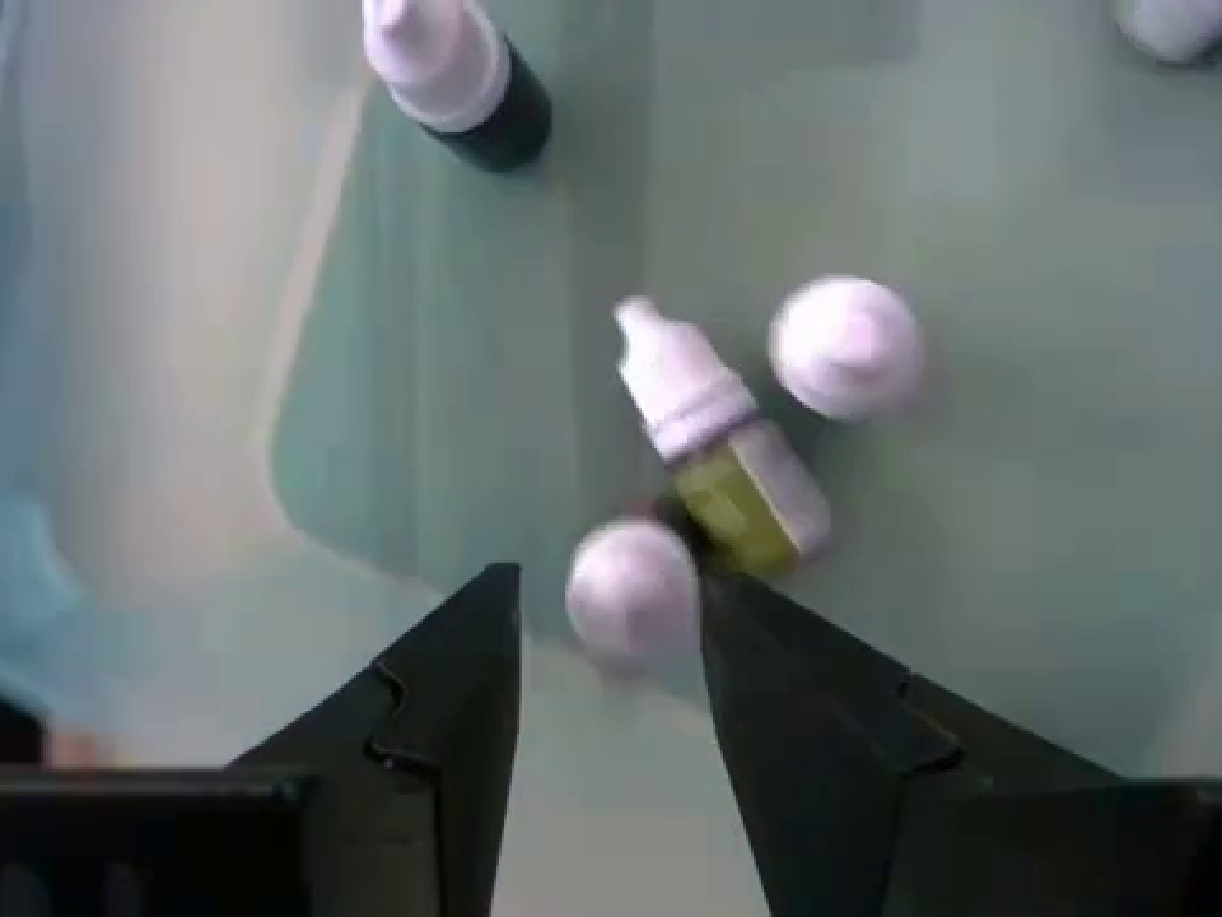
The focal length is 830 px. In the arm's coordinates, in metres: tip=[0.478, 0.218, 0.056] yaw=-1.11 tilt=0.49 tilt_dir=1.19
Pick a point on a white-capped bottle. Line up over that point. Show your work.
White-capped bottle: at (627, 587)
Going straight down, the gripper lands at: (633, 606)
Offset right in the image ~ -0.001 m
Offset up in the image ~ 0.002 m
Image right, in the arm's axes = (cos(yaw), sin(yaw)) = (cos(-1.11), sin(-1.11)) = (0.445, -0.896)
Image up, in the arm's axes = (-sin(yaw), cos(yaw)) = (0.896, 0.445)
Move = offset right * image right + offset up * image up = -0.001 * (0.445, -0.896) + 0.002 * (0.896, 0.445) = (0.001, 0.002) m
New position = tip + move = (0.478, 0.218) + (0.001, 0.002) = (0.479, 0.220) m
Length of the move = sqrt(0.001**2 + 0.002**2) = 0.002 m
Lined up before moving (within 0.02 m)? 0.002 < 0.02, so yes
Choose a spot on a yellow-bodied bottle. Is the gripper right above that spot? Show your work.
Yellow-bodied bottle: at (731, 457)
Going straight down, the gripper lands at: (633, 606)
Offset right in the image ~ 0.011 m
Offset up in the image ~ 0.020 m
Image right, in the arm's axes = (cos(yaw), sin(yaw)) = (cos(-1.11), sin(-1.11)) = (0.445, -0.896)
Image up, in the arm's axes = (-sin(yaw), cos(yaw)) = (0.896, 0.445)
Move = offset right * image right + offset up * image up = 0.011 * (0.445, -0.896) + 0.020 * (0.896, 0.445) = (0.023, -0.001) m
New position = tip + move = (0.478, 0.218) + (0.023, -0.001) = (0.501, 0.217) m
Length of the move = sqrt(0.023**2 + (-0.001)**2) = 0.023 m
Lined up (within 0.02 m)? 0.023 >= 0.02, so no
